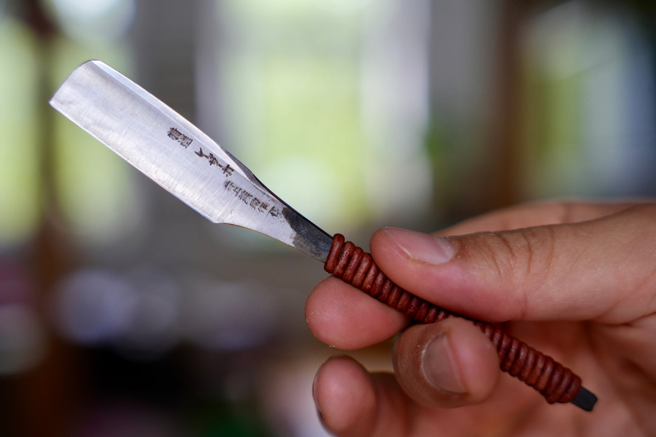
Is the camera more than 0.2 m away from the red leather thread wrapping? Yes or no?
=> no
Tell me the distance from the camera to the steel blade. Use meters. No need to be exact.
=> The camera is 0.11 m from the steel blade.
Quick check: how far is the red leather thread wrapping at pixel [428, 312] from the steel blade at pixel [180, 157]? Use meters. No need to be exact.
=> Close to 0.07 m.
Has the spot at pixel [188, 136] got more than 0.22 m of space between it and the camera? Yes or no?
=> no
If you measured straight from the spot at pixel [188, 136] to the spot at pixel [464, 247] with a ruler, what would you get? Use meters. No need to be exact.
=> I get 0.07 m.
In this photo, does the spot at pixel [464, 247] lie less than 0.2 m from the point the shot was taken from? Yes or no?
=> yes
